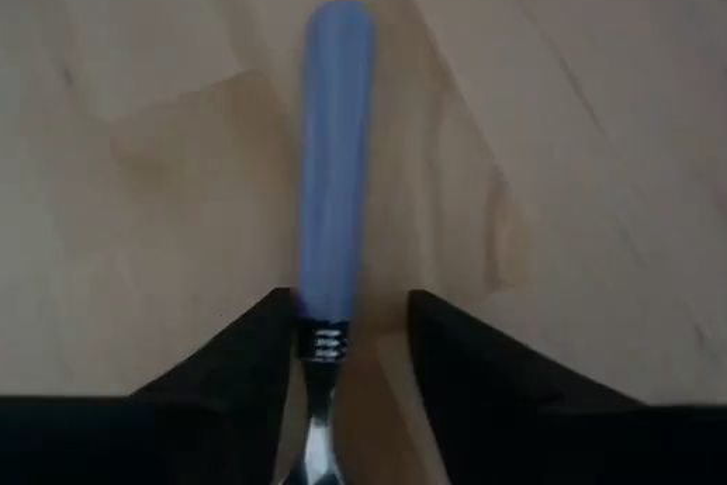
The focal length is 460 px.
Lining up the fingers on the teal handle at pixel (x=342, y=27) means moving them 4 millimeters to the left and 65 millimeters up.
The z-distance from the camera to the teal handle is 105 millimeters.
